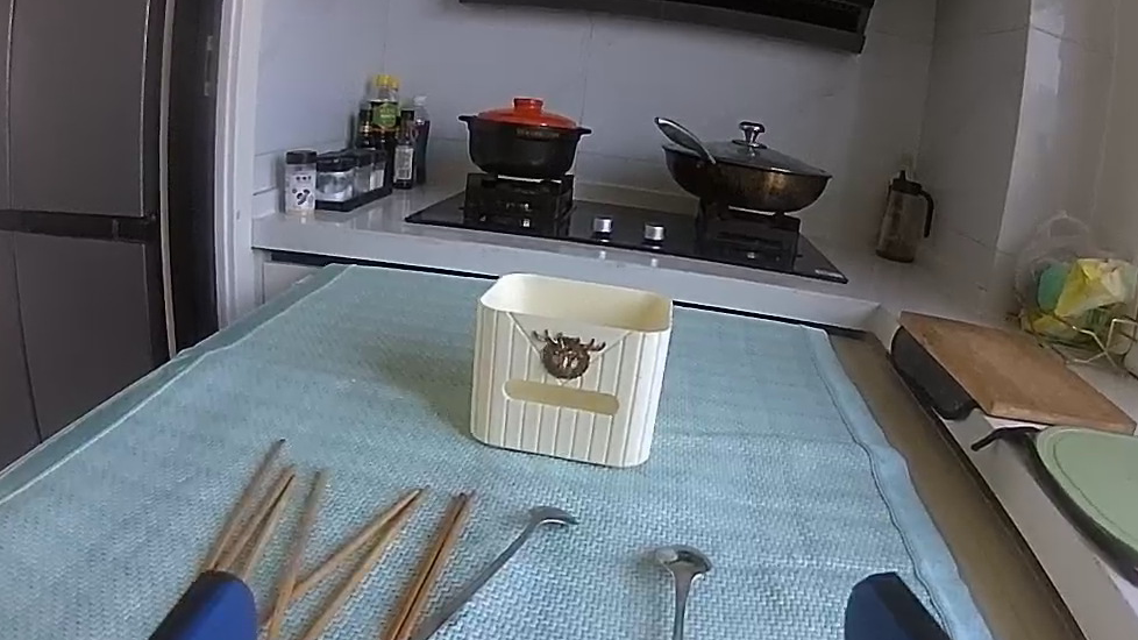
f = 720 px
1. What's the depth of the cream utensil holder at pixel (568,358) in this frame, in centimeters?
about 58.5 cm
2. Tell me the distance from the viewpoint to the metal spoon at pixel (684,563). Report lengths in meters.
about 0.491 m
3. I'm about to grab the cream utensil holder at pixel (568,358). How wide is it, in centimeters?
about 15.7 cm
